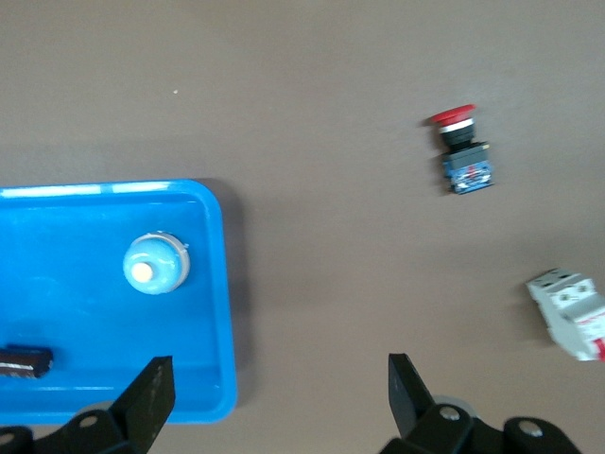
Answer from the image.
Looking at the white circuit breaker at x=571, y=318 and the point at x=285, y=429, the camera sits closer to the white circuit breaker at x=571, y=318.
